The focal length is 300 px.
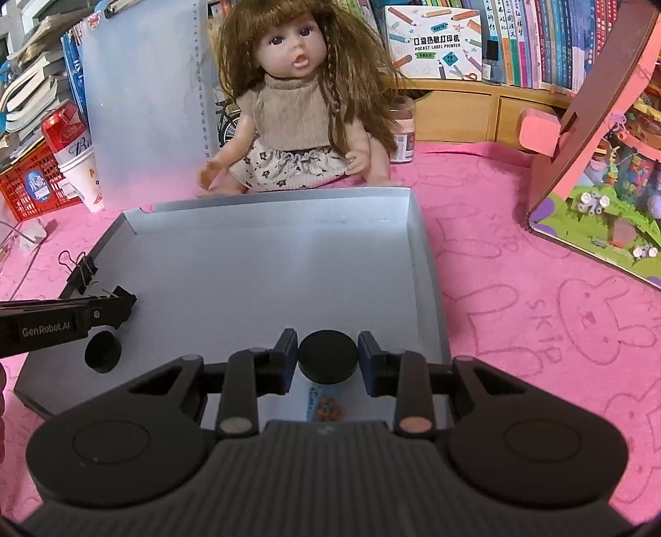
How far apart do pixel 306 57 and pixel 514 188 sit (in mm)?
252

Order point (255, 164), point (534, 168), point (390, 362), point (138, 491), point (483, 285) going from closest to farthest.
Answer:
point (138, 491), point (390, 362), point (483, 285), point (534, 168), point (255, 164)

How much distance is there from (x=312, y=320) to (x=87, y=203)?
1.385 feet

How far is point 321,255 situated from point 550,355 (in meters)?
0.184

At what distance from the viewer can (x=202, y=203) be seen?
0.271m

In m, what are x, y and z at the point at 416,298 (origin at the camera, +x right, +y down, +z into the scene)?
(0.061, 0.024, 0.200)

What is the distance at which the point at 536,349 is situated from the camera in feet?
0.528

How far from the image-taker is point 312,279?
0.732ft

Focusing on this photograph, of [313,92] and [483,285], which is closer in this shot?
[483,285]

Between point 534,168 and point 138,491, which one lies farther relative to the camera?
point 534,168

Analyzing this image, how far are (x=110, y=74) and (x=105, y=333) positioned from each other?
1.145 feet

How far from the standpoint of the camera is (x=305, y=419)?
6.04 inches

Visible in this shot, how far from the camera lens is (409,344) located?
179 millimetres

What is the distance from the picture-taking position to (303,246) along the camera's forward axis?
0.812ft

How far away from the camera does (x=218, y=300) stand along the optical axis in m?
0.219

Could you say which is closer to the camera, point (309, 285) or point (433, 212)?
point (309, 285)

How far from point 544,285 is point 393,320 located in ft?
0.417

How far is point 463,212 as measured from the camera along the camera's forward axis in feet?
0.870

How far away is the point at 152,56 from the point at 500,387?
1.441ft

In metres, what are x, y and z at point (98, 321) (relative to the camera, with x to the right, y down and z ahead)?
(-0.149, 0.038, 0.158)

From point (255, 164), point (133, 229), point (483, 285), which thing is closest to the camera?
point (483, 285)

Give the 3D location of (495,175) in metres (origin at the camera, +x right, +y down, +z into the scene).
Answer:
(0.193, -0.100, 0.305)

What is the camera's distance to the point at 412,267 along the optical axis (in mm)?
221
